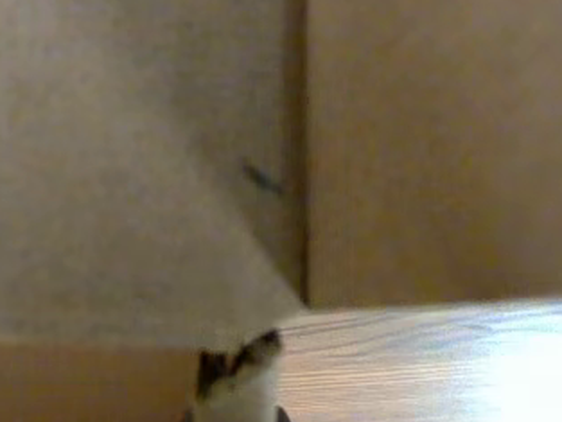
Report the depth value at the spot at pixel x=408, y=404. 311 mm
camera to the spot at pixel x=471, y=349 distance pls 302 mm
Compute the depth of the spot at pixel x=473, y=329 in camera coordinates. 299 mm
